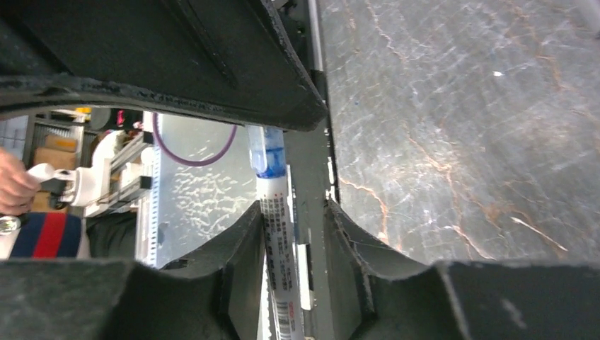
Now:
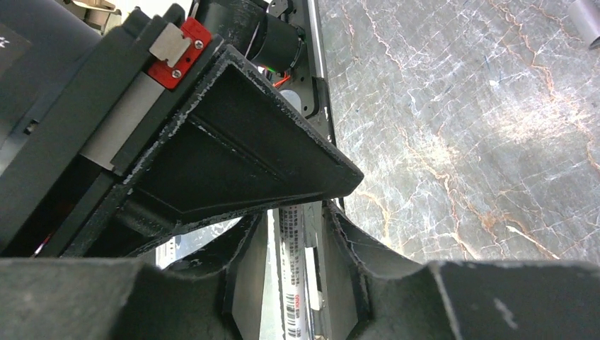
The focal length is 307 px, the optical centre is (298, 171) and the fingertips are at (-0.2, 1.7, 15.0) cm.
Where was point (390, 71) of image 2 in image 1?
[392, 63]
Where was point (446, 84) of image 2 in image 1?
[449, 76]
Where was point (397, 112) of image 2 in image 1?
[398, 104]
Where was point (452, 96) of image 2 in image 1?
[455, 87]
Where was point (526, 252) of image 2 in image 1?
[531, 244]
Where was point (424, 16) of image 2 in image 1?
[428, 10]
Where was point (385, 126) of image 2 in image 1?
[385, 118]
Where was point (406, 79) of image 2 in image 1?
[408, 71]
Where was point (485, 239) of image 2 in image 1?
[489, 231]
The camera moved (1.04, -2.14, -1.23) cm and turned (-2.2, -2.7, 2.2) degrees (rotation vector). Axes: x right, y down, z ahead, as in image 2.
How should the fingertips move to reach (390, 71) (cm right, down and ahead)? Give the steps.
Same point in image 1: (392, 63)
Lens distortion: small
Corrected for the turn = (392, 63) rotated by (2.2, 2.7, -2.2) degrees = (405, 44)
Disparity in y = 44 − 71 = -27 px
Pixels from centre = 44 − 171 = -127 px
Depth = (focal length × move down − pixels from centre × move ahead) / disparity = (307 × (-2.14) − (-127) × (-1.23)) / (-27) = (-656.98 − 156.21) / (-27) = -813.19 / (-27) = 30.1 cm
Right of the camera = (x − centre x) × depth / focal length = (390 − 298) × 30.1 / 307 = 9.0 cm
Down from the camera = (y − centre y) × depth / focal length = (71 − 171) × 30.1 / 307 = -9.8 cm
From the fingertips = (right, down, depth) − fingertips = (9.0, -9.8, 30.1) − (-0.2, 1.7, 15.0) = (9.2, -11.5, 15.1) cm
If I closed now, would that point be between the fingertips? no
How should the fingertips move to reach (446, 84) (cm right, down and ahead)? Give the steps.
Same point in image 1: (449, 76)
Lens distortion: small
Corrected for the turn = (449, 76) rotated by (2.2, 2.7, -2.2) degrees = (465, 54)
Disparity in y = 54 − 84 = -30 px
Pixels from centre = 54 − 171 = -117 px
Depth = (focal length × move down − pixels from centre × move ahead) / disparity = (307 × (-2.14) − (-117) × (-1.23)) / (-30) = (-656.98 − 143.91) / (-30) = -800.89 / (-30) = 26.7 cm
Right of the camera = (x − centre x) × depth / focal length = (446 − 298) × 26.7 / 307 = 12.9 cm
Down from the camera = (y − centre y) × depth / focal length = (84 − 171) × 26.7 / 307 = -7.6 cm
From the fingertips = (right, down, depth) − fingertips = (12.9, -7.6, 26.7) − (-0.2, 1.7, 15.0) = (13.1, -9.3, 11.7) cm
If I closed now, would that point be between the fingertips? no
